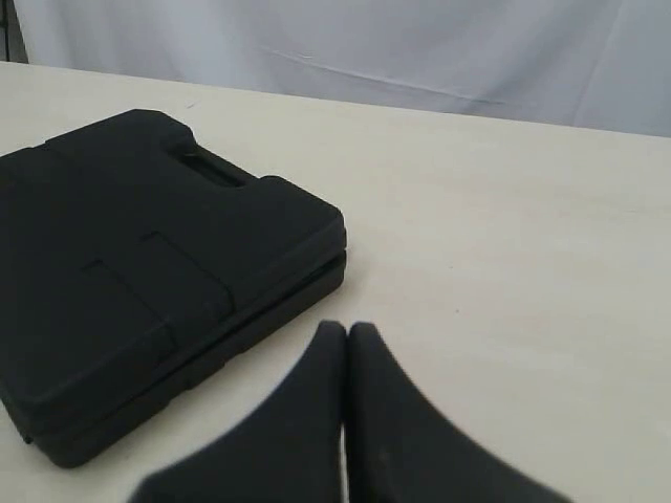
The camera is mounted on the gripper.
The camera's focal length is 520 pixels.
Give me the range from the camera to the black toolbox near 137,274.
30.8 centimeters
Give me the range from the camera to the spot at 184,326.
28.6 centimeters
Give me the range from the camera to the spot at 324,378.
8.8 centimeters
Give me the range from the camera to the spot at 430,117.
63.8 centimeters
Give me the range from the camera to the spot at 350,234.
43.8 centimeters
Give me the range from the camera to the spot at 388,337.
34.3 centimeters
